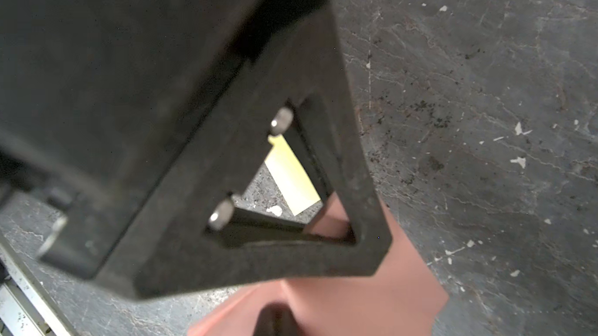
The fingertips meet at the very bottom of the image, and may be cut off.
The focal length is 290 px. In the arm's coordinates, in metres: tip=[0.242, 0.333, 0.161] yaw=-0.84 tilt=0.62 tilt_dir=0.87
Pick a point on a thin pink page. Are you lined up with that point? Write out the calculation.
Thin pink page: pixel (364, 320)
Where the gripper would land if it went straight down: (300, 250)
Error right in the picture ~ 0.027 m
Error up in the picture ~ -0.001 m
Picture right, in the arm's axes = (cos(yaw), sin(yaw)) = (cos(-0.84), sin(-0.84)) = (0.667, -0.745)
Picture up, in the arm's axes = (-sin(yaw), cos(yaw)) = (0.745, 0.667)
Move = error right * picture right + error up * picture up = 0.027 * (0.667, -0.745) + (-0.001) * (0.745, 0.667) = (0.017, -0.021) m
New position = tip + move = (0.242, 0.333) + (0.017, -0.021) = (0.259, 0.312) m
Length of the move = sqrt(0.017**2 + (-0.021)**2) = 0.027 m
Lined up (within 0.02 m)? 0.027 >= 0.02, so no
